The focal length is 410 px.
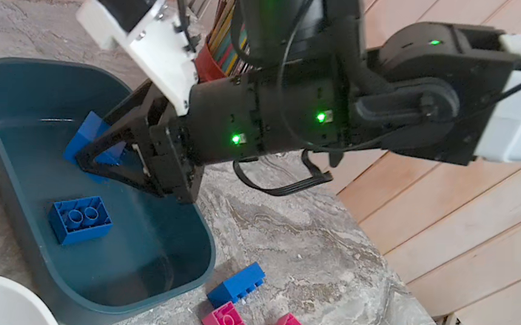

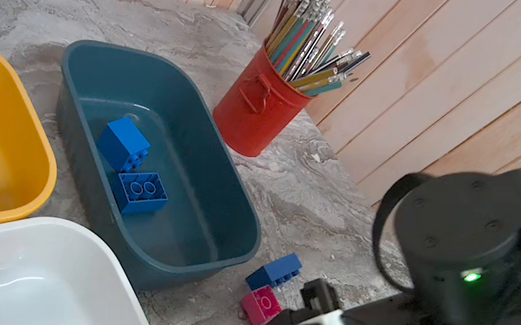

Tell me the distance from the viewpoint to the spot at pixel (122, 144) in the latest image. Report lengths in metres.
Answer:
The depth of the spot at pixel (122, 144) in the latest image is 0.40 meters.
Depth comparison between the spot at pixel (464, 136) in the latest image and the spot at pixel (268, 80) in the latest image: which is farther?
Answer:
From the camera's viewpoint, the farther of the spot at pixel (464, 136) in the latest image and the spot at pixel (268, 80) in the latest image is the spot at pixel (464, 136) in the latest image.
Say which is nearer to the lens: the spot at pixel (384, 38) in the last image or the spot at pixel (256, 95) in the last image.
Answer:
For the spot at pixel (384, 38) in the last image versus the spot at pixel (256, 95) in the last image, closer to the camera is the spot at pixel (256, 95) in the last image.
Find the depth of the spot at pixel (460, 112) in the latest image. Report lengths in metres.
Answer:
From the look of it, the spot at pixel (460, 112) in the latest image is 0.76 meters from the camera.
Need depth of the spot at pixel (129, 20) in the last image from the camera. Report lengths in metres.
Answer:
Seen from the camera, the spot at pixel (129, 20) in the last image lies at a depth of 0.60 meters.
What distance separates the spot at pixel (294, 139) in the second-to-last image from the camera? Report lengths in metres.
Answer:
Looking through the camera, the spot at pixel (294, 139) in the second-to-last image is about 0.29 meters away.
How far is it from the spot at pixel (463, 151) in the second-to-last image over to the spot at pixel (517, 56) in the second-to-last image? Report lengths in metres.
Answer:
As the crow flies, the spot at pixel (463, 151) in the second-to-last image to the spot at pixel (517, 56) in the second-to-last image is 0.05 meters.
